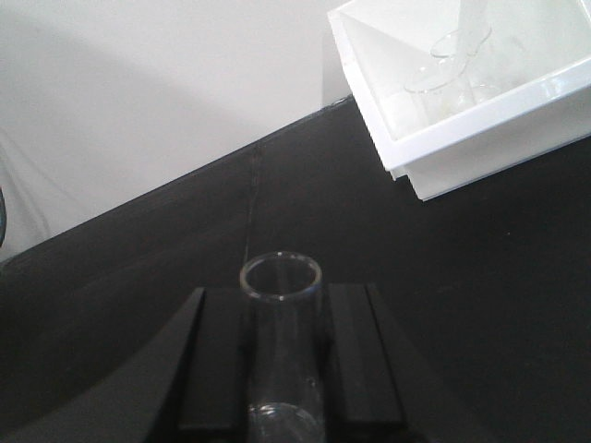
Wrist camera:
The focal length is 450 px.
Depth to the test tube at <282, 354>, please. Report lengths in inches. Answer in JSON.
Answer: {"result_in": 3.7}
what is distance of pixel <476, 329> to the camera
Report lengths in inches. Answer in JSON.
Answer: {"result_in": 9.9}
How much extra depth does pixel <530, 300> have over pixel <475, 428> (inches)? Answer in JSON.
Answer: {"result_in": 7.1}
What margin of depth does pixel <77, 396> have over pixel <490, 284> (inches)? Answer in JSON.
Answer: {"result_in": 4.7}
Determine whether pixel <204, 207> is positioned at a distance of less than 10 inches from the camera. Answer in JSON.
Answer: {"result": false}
Report the depth value at pixel <458, 196>. Report lengths in inches. Answer in JSON.
Answer: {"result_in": 13.4}
I'm wondering how far pixel <458, 196> is from the test tube at <282, 354>. Report lengths in inches. Answer in JSON.
Answer: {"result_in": 11.2}
Taking depth into account, what's the distance between pixel <490, 284> and pixel <530, 300> (inches)? Answer in JSON.
Answer: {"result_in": 0.9}
